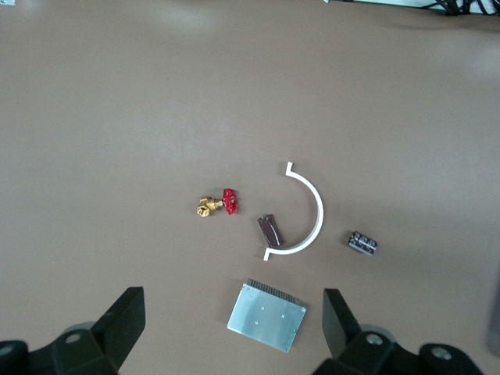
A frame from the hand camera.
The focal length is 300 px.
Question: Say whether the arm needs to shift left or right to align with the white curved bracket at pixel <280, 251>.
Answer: Right.

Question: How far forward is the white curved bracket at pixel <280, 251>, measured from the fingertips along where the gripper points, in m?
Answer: 0.418 m.

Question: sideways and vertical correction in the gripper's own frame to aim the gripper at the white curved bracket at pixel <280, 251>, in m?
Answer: Right 0.063 m and down 0.094 m.

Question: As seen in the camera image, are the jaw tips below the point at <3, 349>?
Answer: No.

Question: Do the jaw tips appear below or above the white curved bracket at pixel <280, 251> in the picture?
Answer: Below.

